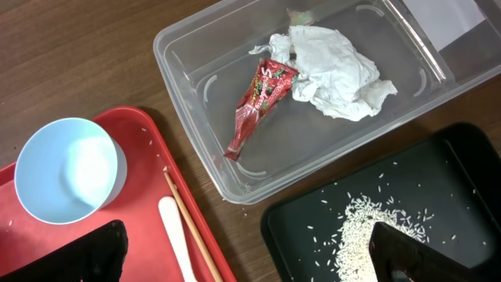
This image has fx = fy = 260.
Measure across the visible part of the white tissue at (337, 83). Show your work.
Real size ≈ 14.9 cm
Edge pixels: (284, 35), (372, 115)
Apparent size = √((372 - 284)² + (115 - 35)²) = 119 px
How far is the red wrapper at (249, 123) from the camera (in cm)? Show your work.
Real size ≈ 13.3 cm
Edge pixels: (231, 158), (281, 63)
Apparent size = √((281 - 231)² + (158 - 63)²) = 107 px
Distance = focal length · real size / apparent size = 260 · 13.3 / 107 = 32.3 cm
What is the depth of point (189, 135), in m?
0.227
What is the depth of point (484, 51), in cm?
28.1
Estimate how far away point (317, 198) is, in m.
0.310
